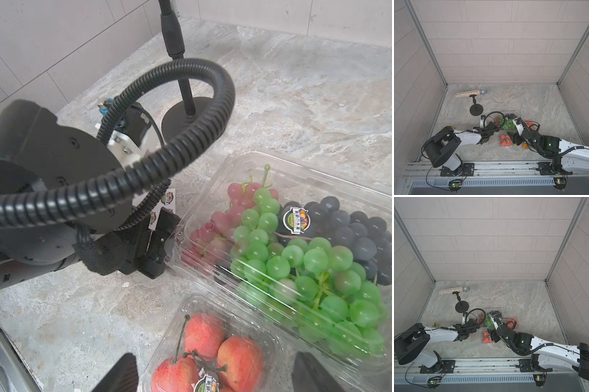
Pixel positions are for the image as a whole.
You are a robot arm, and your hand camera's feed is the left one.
* **the grape box at (305, 258) approach depth from the gripper tips:** 107 millimetres
* **the grape box at (305, 258) L/R of the jaws:** right
